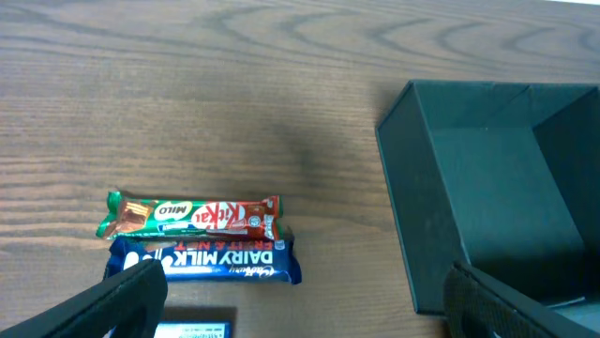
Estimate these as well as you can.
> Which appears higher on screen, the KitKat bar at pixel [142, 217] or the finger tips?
The KitKat bar at pixel [142, 217].
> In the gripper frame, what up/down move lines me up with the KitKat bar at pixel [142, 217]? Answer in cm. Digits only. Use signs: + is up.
-6.2
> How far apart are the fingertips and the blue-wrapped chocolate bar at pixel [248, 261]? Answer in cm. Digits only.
14.7
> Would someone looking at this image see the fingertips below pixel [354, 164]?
Yep.
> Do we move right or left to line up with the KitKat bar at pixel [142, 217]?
left
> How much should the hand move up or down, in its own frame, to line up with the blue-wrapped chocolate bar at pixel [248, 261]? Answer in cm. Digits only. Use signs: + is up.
-9.3
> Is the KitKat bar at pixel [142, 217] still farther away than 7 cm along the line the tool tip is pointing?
Yep.
